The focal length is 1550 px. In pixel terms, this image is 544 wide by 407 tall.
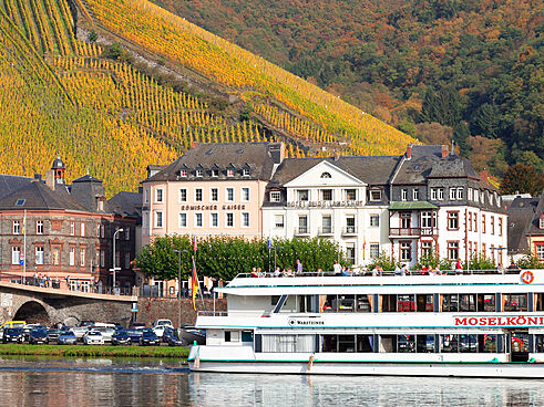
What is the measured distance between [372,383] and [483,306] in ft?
24.2

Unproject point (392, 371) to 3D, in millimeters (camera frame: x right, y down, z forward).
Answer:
(5944, 8253, 76430)

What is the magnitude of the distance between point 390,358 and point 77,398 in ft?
63.5

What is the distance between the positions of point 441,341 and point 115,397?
19.5 metres

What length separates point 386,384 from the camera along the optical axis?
7176 centimetres

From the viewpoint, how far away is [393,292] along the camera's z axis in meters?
77.5

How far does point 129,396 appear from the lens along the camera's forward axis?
6453 centimetres

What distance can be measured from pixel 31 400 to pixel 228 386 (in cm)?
1169

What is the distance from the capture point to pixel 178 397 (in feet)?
211

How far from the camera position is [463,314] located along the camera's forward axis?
7561 centimetres

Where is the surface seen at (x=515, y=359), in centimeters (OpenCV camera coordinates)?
(1175, 756, 7475)

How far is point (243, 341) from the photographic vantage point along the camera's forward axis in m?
80.1

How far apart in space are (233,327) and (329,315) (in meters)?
5.43

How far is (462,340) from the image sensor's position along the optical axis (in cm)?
7609

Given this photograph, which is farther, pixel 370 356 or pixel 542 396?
pixel 370 356

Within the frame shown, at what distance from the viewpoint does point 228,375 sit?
78.1 m

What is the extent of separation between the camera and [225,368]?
7941 cm

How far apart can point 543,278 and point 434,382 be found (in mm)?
7505

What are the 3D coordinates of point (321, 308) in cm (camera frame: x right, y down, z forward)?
(254, 532, 7891)
